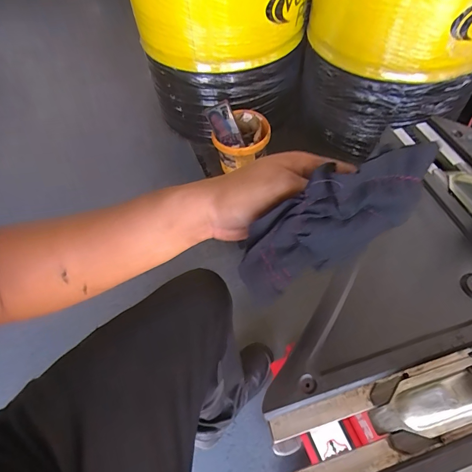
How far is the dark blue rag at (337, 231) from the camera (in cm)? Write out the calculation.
Edge pixels: (239, 275), (435, 144)
Real span ≈ 19.0 cm
Span in pixels = √((435 − 239)² + (275 − 144)²) = 236 px
Focal length ≈ 340 px
Distance = focal length × real span ÷ span in pixels = 340 × 19.0 ÷ 236 = 27.4 cm
